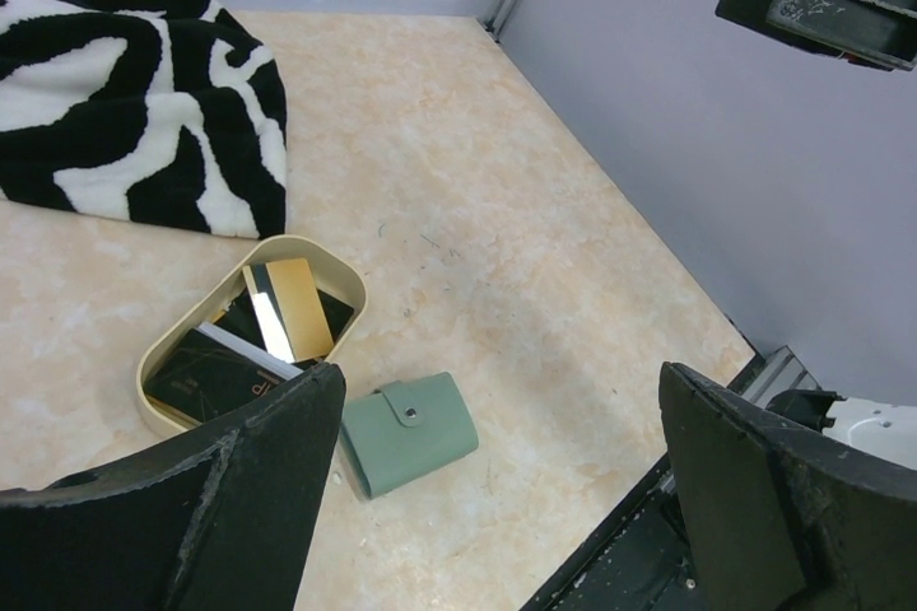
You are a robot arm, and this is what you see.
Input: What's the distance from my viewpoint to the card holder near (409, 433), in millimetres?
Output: Roughly 448 mm.
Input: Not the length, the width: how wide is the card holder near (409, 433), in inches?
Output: About 4.2 in, judging by the image.
